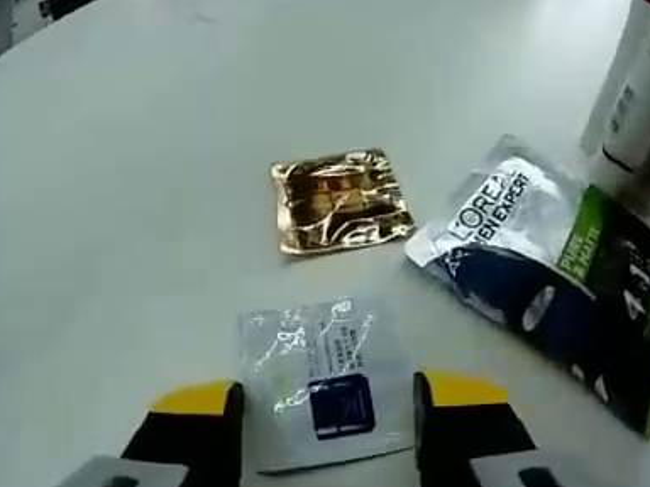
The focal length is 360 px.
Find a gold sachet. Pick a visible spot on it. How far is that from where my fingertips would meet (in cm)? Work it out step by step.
Where the fingertips would meet: pixel (319, 352), depth ≈ 12.4 cm
Gold sachet: pixel (339, 202), depth ≈ 17.7 cm
Forward = object depth - fingertip depth = 17.7 - 12.4 = 5.3 cm
Right of the fingertips ≈ 0.9 cm
Down from the fingertips ≈ -5.6 cm
Straight-line distance = √(forward² + right² + down²) = √(5.3² + 0.9² + (-5.6)²) = 7.8 cm
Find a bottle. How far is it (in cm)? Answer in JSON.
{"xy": [628, 146], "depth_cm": 13.7}
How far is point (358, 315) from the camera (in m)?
0.140
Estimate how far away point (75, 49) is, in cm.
38.9
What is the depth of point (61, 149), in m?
0.225
